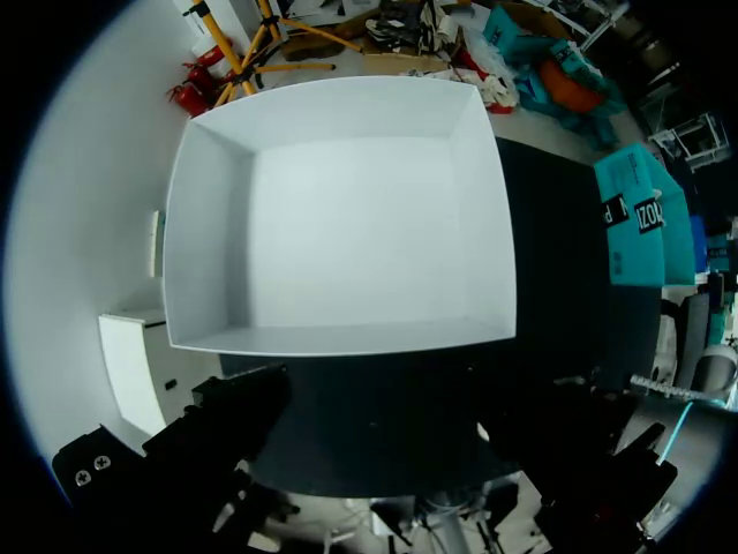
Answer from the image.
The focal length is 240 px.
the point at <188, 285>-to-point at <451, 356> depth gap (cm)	9.9
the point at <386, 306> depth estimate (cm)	34.6
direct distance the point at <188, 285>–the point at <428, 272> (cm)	33.2
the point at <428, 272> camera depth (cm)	34.5
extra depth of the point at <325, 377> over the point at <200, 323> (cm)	7.9
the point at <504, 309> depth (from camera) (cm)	22.4
